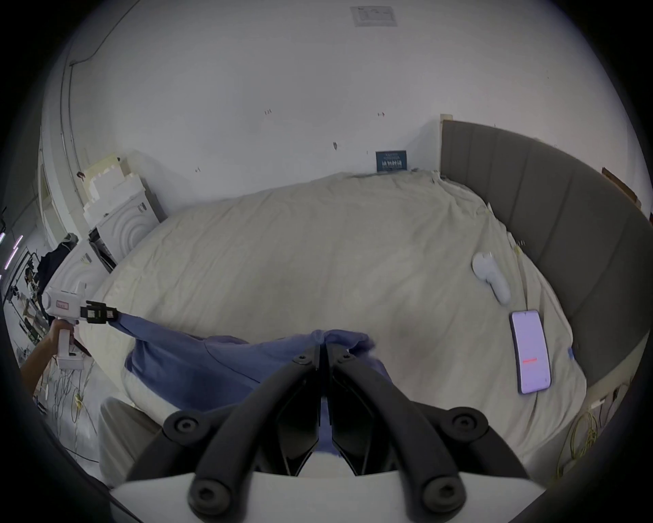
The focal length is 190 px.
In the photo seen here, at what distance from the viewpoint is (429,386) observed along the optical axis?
0.225 meters

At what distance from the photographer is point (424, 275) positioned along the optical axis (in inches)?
14.75

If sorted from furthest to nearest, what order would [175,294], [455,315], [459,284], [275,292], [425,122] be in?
[425,122] → [175,294] → [275,292] → [459,284] → [455,315]

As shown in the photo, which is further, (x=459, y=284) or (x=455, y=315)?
(x=459, y=284)

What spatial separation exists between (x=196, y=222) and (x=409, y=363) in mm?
1140

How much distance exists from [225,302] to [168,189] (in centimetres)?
150.2

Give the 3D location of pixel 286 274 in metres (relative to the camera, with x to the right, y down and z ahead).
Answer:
(-0.099, 0.030, 0.461)

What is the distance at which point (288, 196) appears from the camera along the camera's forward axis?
2.864 feet

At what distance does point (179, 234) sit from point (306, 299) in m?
0.910

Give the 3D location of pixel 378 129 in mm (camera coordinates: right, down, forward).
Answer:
(275, -714, 866)

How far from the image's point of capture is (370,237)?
503 millimetres

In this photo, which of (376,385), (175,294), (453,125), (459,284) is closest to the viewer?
(376,385)

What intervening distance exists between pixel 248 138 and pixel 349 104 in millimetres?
615

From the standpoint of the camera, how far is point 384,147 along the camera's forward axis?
36.44 inches

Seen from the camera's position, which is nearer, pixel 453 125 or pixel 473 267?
pixel 473 267

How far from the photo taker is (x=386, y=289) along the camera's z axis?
37.4cm

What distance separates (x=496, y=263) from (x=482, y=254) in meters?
0.039

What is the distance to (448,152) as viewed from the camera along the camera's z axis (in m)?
0.706

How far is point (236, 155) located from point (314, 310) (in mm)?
1141

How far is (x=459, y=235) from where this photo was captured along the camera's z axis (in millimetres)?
432

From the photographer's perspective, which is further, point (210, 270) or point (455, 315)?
point (210, 270)

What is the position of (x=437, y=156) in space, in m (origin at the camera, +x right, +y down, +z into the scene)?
(0.642, -0.613, 0.892)

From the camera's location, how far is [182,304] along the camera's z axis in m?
0.438
